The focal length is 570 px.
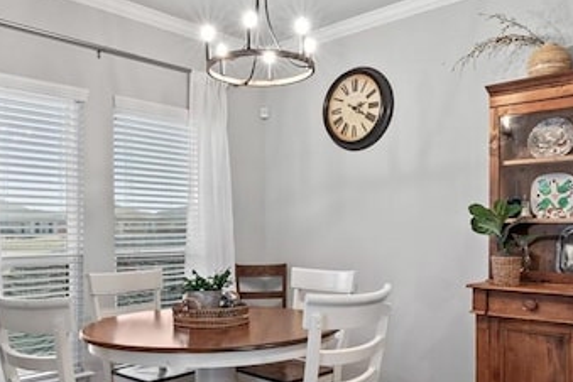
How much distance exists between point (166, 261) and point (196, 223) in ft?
1.19

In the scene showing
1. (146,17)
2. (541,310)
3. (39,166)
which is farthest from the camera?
(146,17)

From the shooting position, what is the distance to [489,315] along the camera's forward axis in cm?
306

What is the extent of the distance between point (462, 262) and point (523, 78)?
1182mm

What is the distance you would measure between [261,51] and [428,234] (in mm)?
1880

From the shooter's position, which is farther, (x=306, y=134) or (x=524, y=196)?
(x=306, y=134)

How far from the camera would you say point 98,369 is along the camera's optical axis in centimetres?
365

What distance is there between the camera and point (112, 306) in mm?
3764

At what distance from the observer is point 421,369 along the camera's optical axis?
12.5ft

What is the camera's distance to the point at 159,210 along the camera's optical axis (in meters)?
4.17

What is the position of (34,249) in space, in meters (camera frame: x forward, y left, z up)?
(3.44, 1.53, -0.36)

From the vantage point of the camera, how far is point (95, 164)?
3.79 meters

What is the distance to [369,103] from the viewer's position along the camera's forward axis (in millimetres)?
4244

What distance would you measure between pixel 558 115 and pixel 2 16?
3.21 m

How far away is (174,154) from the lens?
428 cm

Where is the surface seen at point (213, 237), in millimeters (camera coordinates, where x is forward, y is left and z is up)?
(4323, 557, -362)

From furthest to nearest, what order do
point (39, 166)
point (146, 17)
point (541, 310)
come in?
point (146, 17) > point (39, 166) > point (541, 310)

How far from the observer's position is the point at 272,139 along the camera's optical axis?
491 cm

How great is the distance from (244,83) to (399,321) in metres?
2.06

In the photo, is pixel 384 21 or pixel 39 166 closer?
pixel 39 166

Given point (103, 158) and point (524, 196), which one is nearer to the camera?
point (524, 196)

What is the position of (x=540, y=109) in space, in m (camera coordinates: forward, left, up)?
(3.12, -1.38, 0.44)

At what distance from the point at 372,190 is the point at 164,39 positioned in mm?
1883
